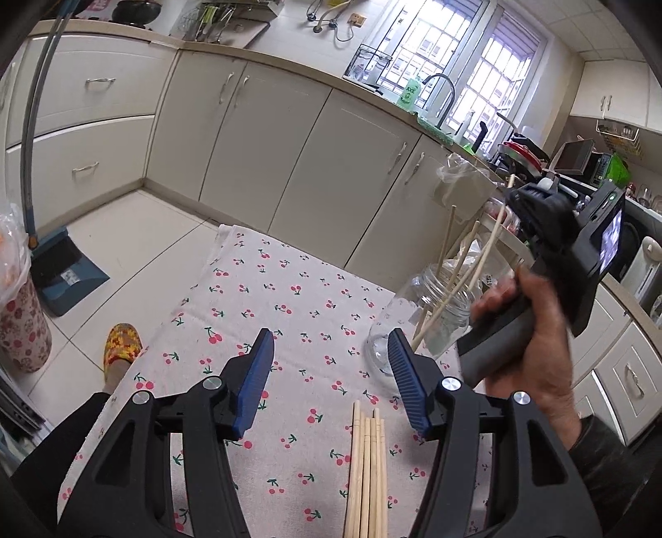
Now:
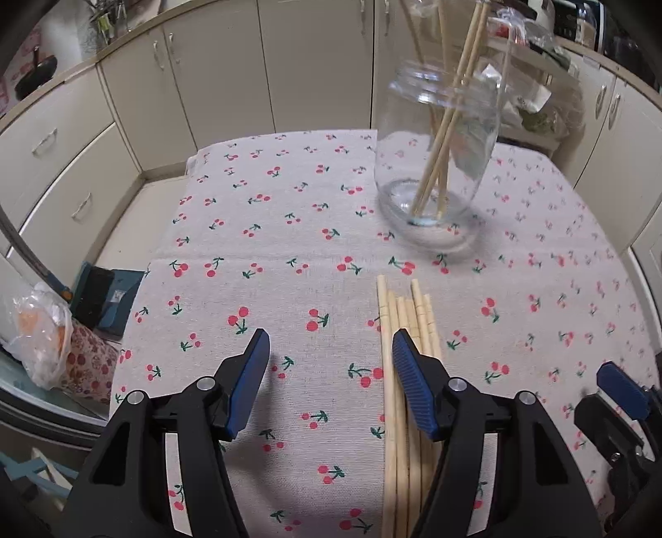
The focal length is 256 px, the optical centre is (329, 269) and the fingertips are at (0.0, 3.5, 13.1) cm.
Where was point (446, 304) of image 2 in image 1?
[393, 427]
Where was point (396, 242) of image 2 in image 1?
[370, 381]
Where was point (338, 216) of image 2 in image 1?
[336, 349]
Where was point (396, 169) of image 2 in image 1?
[382, 326]
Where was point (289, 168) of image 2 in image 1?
[307, 292]
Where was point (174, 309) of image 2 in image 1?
[205, 369]
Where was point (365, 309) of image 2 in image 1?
[345, 418]
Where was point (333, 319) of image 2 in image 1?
[325, 418]
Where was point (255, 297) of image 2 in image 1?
[274, 387]
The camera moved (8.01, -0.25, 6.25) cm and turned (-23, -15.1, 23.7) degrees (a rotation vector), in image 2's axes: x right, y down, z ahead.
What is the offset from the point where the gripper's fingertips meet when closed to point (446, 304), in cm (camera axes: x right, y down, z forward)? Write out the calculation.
Same point in image 1: (393, 427)
Lens distortion: too large to triangulate
Estimated depth ~ 14.8 cm
Right of the camera ~ 7.4 cm
Down from the camera ~ 2.2 cm
From the fingertips = (right, down, depth) - fingertips = (7.4, 2.2, 14.8) - (0.0, 3.5, 13.1) = (7.4, -1.3, 1.7) cm
Would the fingertips close on that exact spot? no
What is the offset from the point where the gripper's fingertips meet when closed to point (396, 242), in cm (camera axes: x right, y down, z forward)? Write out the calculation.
Same point in image 1: (370, 381)
Lens distortion: too large to triangulate
Estimated depth ~ 17.8 cm
Right of the camera ~ 4.9 cm
Down from the camera ~ -1.9 cm
From the fingertips = (right, down, depth) - fingertips = (4.9, -1.9, 17.8) - (0.0, 3.5, 13.1) = (4.9, -5.4, 4.7) cm
Would the fingertips close on that exact spot? no
